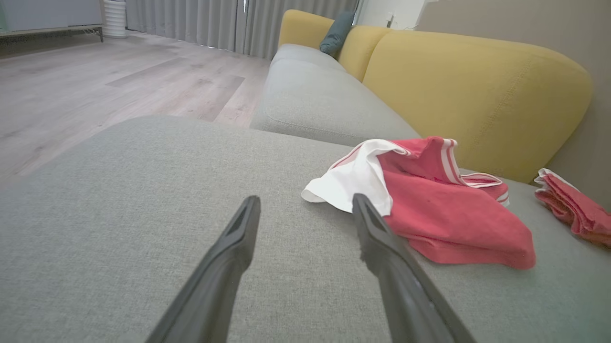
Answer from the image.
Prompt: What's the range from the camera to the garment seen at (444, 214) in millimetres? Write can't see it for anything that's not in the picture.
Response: about 247 millimetres

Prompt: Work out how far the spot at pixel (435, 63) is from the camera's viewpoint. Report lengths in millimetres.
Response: about 851 millimetres

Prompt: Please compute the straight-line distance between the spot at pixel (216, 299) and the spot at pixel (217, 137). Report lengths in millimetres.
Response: about 368 millimetres

